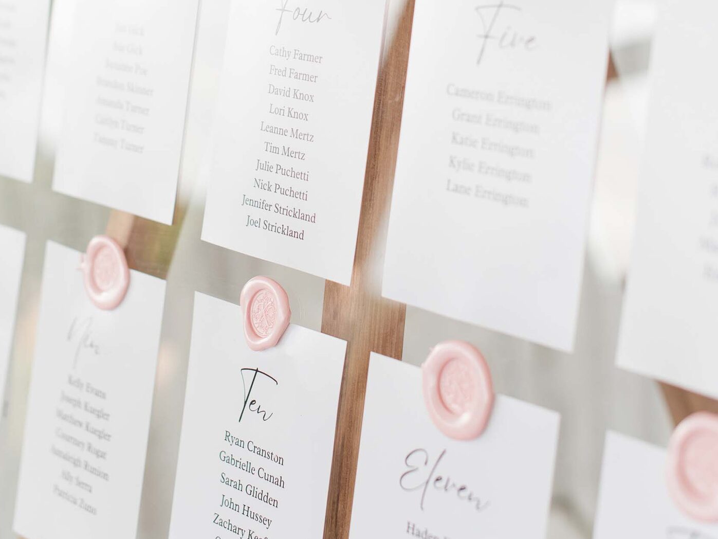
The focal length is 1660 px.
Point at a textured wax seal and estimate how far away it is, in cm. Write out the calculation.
Position in the image: (707, 467)
Endpoints: (702, 412), (714, 520)
Size in the image = √((714 − 702)² + (520 − 412)²) = 109 px
Real size ≈ 3.4 cm
Depth = focal length × real size ÷ size in the image = 1660 × 3.4 ÷ 109 = 51.8 cm
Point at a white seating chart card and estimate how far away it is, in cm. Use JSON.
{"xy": [502, 138], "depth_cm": 56.4}
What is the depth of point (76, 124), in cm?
71.0
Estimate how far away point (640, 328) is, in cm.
53.4
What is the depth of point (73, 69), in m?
0.714
